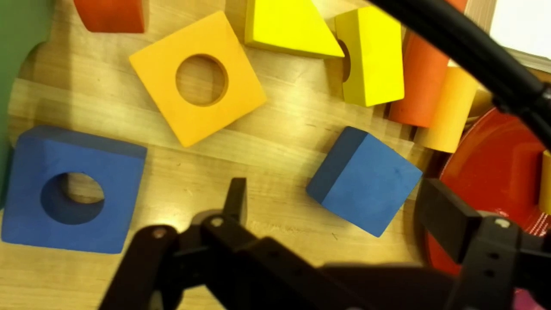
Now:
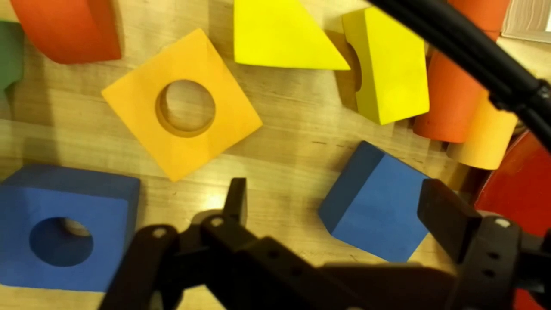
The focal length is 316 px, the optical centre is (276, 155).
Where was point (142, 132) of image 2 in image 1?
[162, 98]
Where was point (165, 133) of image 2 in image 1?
[182, 101]
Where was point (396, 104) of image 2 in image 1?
[379, 90]
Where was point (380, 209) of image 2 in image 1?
[363, 183]
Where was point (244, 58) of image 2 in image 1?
[261, 37]
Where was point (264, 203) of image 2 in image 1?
[260, 179]
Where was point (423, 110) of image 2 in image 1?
[399, 96]
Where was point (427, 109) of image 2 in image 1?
[402, 96]
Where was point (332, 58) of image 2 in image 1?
[331, 46]
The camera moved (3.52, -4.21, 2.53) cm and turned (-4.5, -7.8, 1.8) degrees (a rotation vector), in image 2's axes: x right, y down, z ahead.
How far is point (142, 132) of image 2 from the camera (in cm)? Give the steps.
Same point in image 1: (162, 98)
Lens distortion: small
With the camera's turn undone = (162, 98) rotated by (4.5, 7.8, -1.8) degrees = (205, 78)
Parallax in x = 205 − 142 = 63 px
Pixels from centre = 205 − 276 = -71 px
Depth = (focal length × move right − pixels from centre × move ahead) ÷ parallax = (316 × 3.52 − (-71) × 2.53) ÷ 63 = (1112.32 − (-179.63)) ÷ 63 = 1291.95 ÷ 63 = 20.5 cm
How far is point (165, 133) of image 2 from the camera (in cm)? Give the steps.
Same point in image 1: (182, 101)
Lens distortion: small
With the camera's turn undone = (182, 101) rotated by (4.5, 7.8, -1.8) degrees = (224, 79)
Parallax in x = 224 − 165 = 59 px
Pixels from centre = 224 − 276 = -52 px
Depth = (focal length × move right − pixels from centre × move ahead) ÷ parallax = (316 × 3.52 − (-52) × 2.53) ÷ 59 = (1112.32 − (-131.56)) ÷ 59 = 1243.88 ÷ 59 = 21.1 cm
